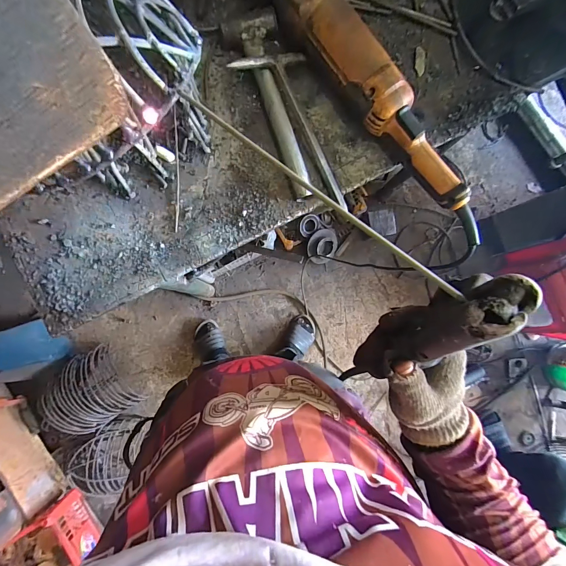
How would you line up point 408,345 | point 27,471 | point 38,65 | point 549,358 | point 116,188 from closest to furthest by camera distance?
point 38,65
point 408,345
point 116,188
point 27,471
point 549,358

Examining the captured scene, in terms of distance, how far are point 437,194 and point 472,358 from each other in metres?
1.173

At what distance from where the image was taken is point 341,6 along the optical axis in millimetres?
354

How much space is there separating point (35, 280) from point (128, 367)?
96.9cm

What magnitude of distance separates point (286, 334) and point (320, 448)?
1021 mm

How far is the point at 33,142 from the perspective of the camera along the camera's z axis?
0.392ft

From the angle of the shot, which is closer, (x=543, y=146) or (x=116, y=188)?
(x=116, y=188)

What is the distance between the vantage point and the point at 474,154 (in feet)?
4.296

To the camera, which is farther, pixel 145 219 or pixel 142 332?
pixel 142 332

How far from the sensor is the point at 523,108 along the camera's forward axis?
4.226 feet

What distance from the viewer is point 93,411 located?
1103mm

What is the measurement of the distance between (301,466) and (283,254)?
929 mm

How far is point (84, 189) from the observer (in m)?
0.390

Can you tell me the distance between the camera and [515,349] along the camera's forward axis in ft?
4.272

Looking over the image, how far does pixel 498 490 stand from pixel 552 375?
1301 millimetres

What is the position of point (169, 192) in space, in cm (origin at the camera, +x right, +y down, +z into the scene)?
(-14.0, -11.2, 39.7)

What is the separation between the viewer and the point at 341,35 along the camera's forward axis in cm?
35.5

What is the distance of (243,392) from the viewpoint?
30.5 centimetres

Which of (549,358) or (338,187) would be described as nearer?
(338,187)

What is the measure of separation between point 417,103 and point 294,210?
0.221 m

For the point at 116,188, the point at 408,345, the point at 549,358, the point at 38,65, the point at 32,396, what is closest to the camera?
the point at 38,65

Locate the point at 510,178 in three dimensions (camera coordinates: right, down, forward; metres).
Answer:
(0.946, -0.433, 1.332)

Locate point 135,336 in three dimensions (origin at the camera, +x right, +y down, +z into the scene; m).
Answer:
(-0.574, 0.206, 1.246)
